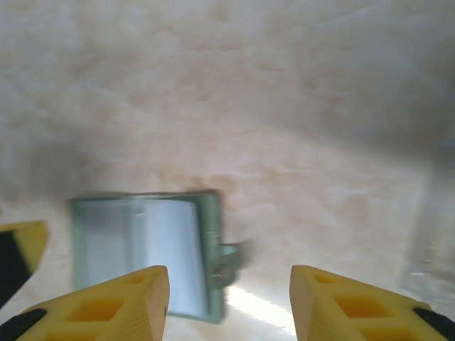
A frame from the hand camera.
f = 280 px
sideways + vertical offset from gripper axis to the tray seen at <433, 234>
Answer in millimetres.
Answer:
The in-plane displacement from the gripper axis to the tray seen at <433, 234> amounts to 130 mm right and 39 mm down.
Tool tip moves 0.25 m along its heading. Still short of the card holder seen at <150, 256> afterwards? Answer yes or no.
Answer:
no
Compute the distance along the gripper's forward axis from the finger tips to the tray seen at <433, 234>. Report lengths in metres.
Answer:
Around 0.071 m forward.
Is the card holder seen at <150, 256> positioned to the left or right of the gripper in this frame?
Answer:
Left.
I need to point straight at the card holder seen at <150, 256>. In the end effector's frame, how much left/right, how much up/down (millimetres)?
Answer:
It's 68 mm left and 99 mm down in the gripper's frame.
